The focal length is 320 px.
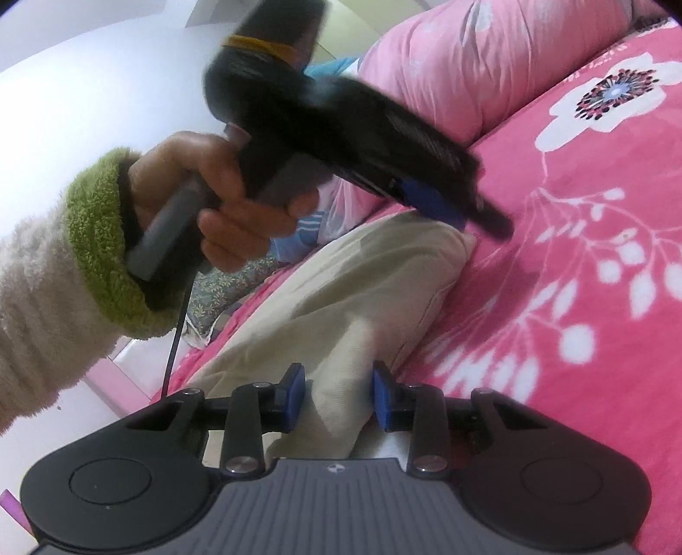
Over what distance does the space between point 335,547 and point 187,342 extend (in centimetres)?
112.9

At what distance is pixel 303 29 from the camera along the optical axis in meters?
0.12

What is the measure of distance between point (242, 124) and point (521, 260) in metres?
0.17

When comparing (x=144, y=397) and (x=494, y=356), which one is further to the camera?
(x=144, y=397)

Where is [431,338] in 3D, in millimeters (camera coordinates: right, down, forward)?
(47, 31, 164)

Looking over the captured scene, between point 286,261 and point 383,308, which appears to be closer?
point 383,308

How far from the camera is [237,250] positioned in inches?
6.69

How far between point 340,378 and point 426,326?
0.186ft

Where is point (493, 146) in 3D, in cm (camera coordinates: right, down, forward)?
(21.2, -18.5, 39.3)

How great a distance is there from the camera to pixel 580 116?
0.789ft

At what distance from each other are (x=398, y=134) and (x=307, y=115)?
0.04 m

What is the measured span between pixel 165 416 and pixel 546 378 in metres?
0.12

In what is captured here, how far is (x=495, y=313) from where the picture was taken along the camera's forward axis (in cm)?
14.5

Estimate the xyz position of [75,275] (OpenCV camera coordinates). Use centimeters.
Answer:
(-16.2, -0.4, 14.9)

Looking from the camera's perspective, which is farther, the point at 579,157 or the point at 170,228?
the point at 579,157

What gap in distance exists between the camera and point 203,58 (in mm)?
1629

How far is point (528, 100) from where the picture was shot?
0.40 m

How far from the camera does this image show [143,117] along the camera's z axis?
4.244 ft

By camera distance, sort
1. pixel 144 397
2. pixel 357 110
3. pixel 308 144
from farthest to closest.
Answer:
pixel 144 397 > pixel 308 144 > pixel 357 110

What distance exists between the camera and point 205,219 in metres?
0.16

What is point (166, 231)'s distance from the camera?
0.523 feet

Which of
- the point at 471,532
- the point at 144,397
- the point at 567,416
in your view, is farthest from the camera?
the point at 144,397

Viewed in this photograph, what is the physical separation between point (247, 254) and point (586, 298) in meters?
0.17
